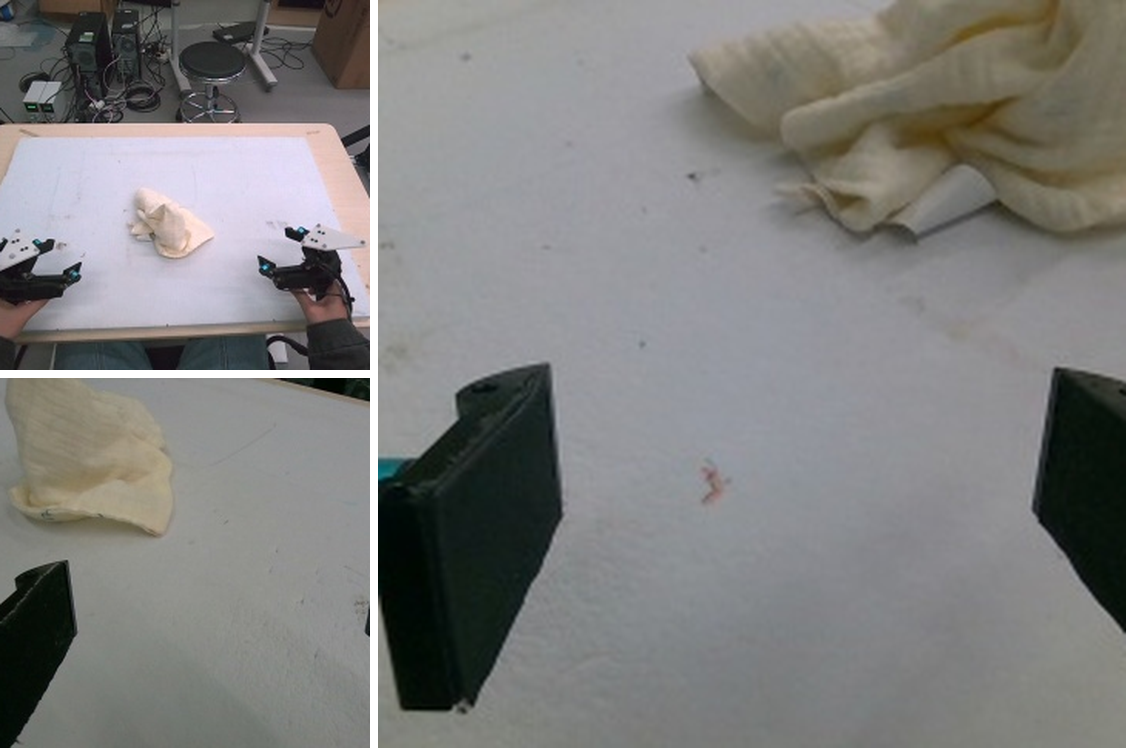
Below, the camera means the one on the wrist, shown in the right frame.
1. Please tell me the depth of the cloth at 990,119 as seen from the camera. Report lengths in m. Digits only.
0.248
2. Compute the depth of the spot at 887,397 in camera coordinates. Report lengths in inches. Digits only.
7.8
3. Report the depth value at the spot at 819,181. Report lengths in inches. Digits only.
10.1
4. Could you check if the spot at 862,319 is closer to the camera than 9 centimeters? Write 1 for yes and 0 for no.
0
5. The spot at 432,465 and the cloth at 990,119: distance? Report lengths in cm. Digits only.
23.7
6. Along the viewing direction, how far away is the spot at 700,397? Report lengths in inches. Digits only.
7.7
